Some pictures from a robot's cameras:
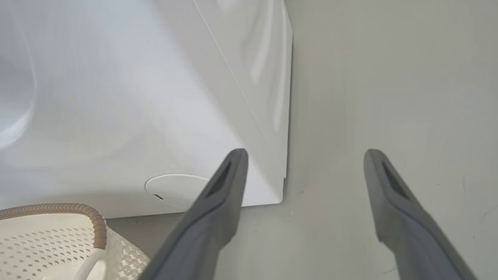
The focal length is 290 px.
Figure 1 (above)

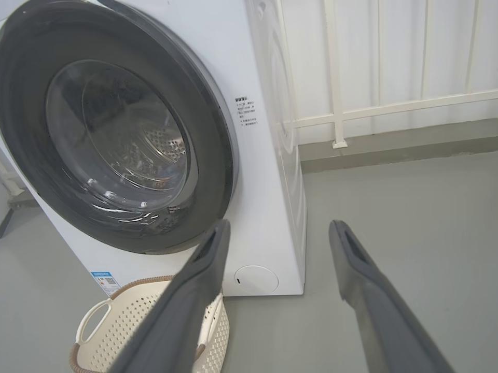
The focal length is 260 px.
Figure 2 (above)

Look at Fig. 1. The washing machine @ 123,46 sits twenty centimetres from the camera.
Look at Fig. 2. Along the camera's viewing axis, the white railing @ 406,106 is one hundred eight centimetres out.
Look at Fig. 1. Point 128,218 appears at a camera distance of fifty centimetres.
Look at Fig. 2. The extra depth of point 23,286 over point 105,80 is forty-eight centimetres.
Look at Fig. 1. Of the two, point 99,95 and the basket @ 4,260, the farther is the basket @ 4,260.
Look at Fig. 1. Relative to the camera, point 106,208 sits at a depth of forty-six centimetres.
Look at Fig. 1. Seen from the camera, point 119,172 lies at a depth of thirty-five centimetres.
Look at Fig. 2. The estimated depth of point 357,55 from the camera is one hundred six centimetres.
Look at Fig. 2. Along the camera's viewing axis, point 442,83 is one hundred five centimetres out.
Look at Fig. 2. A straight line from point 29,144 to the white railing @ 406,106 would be one hundred thirty centimetres long.
